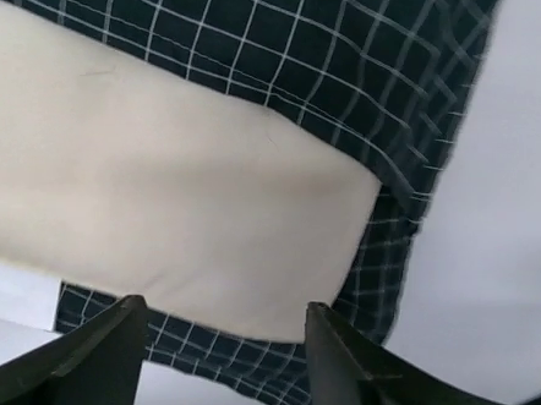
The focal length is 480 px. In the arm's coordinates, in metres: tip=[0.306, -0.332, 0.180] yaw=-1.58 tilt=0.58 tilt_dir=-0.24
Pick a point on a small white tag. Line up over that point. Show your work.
Small white tag: pixel (16, 290)
Where the gripper would land: (204, 234)
Offset right in the picture: about -0.117 m
Offset up in the picture: about -0.055 m
Picture right, in the arm's axes = (cos(yaw), sin(yaw)) = (cos(-1.58), sin(-1.58)) = (-0.009, -1.000)
Picture up, in the arm's axes = (-sin(yaw), cos(yaw)) = (1.000, -0.009)
Move = offset right * picture right + offset up * picture up = -0.117 * (-0.009, -1.000) + (-0.055) * (1.000, -0.009) = (-0.054, 0.117) m
New position = tip + move = (0.306, -0.332) + (-0.054, 0.117) = (0.252, -0.215) m
Length of the move = sqrt((-0.054)^2 + 0.117^2) = 0.129 m
Lined up to begin with (within 0.02 m)? 0.129 >= 0.02, so no
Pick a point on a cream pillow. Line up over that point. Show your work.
Cream pillow: pixel (97, 164)
Where the gripper would land: (204, 234)
Offset right in the picture: about -0.046 m
Offset up in the picture: about 0.035 m
Picture right, in the arm's axes = (cos(yaw), sin(yaw)) = (cos(-1.58), sin(-1.58)) = (-0.009, -1.000)
Picture up, in the arm's axes = (-sin(yaw), cos(yaw)) = (1.000, -0.009)
Move = offset right * picture right + offset up * picture up = -0.046 * (-0.009, -1.000) + 0.035 * (1.000, -0.009) = (0.035, 0.046) m
New position = tip + move = (0.306, -0.332) + (0.035, 0.046) = (0.341, -0.286) m
Length of the move = sqrt(0.035^2 + 0.046^2) = 0.058 m
Lined up to begin with (within 0.02 m)? 0.058 >= 0.02, so no
